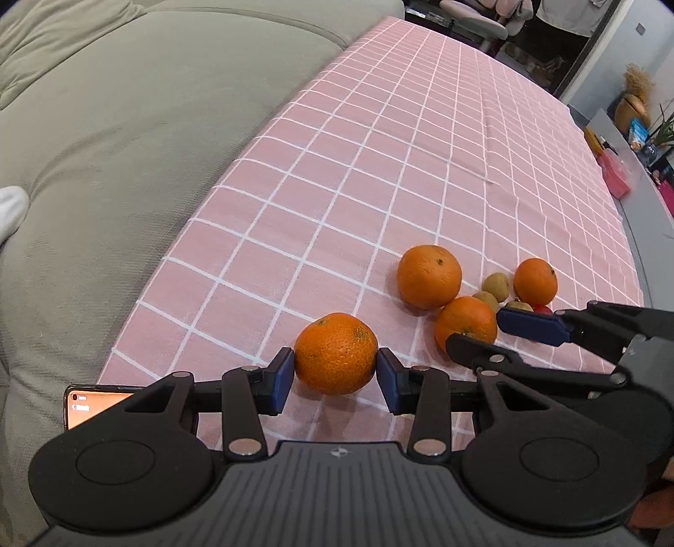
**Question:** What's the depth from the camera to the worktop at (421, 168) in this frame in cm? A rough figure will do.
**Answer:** 30

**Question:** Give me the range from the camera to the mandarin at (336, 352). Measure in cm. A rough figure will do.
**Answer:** 14

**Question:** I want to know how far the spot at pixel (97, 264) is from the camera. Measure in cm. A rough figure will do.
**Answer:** 19

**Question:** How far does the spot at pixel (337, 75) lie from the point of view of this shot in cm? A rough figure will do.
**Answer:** 37

